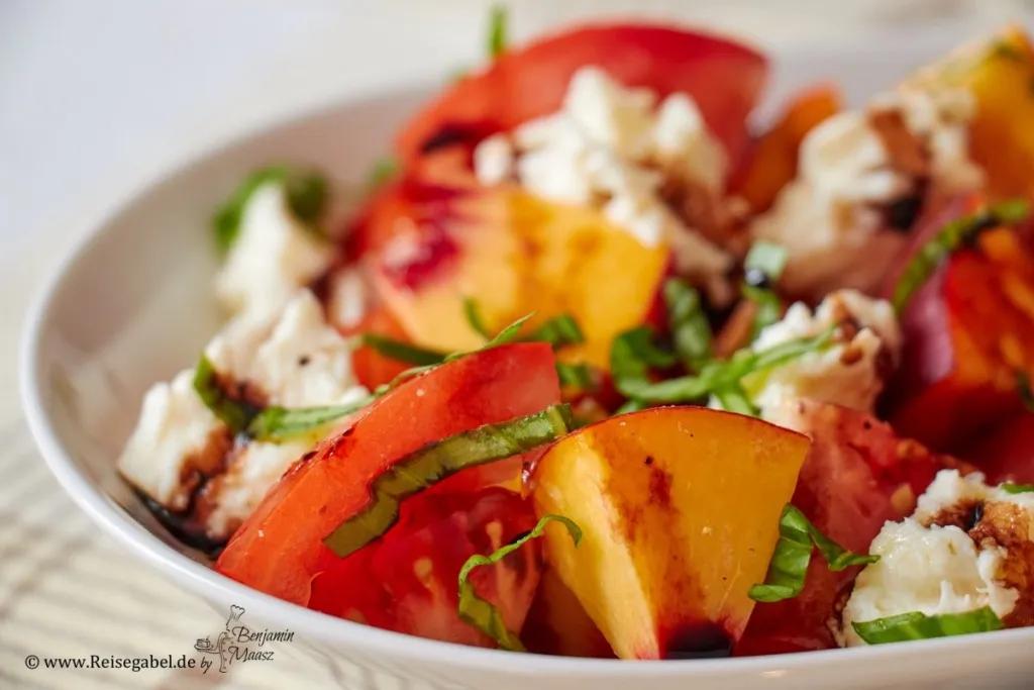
Question: Is the red tomato slice near (605, 50) the larger one, or is the shredded basil strip near (443, 467)?
Answer: the red tomato slice

Question: Which of the two, the grilled peach piece near (515, 270) or the orange peach wedge near (668, 522), is further from the camera?
Answer: the grilled peach piece

Question: From this photo, how wide is the orange peach wedge near (668, 522)?
Answer: 3 cm

Question: The grilled peach piece near (515, 270) length?
Answer: 5 cm

